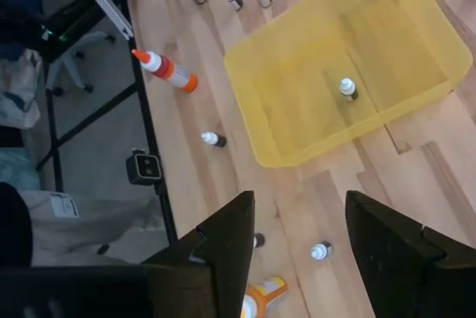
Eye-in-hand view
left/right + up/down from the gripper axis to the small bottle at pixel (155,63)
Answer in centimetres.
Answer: left 19.7, up 3.9
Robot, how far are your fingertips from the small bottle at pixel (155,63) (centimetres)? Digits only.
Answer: 40.9
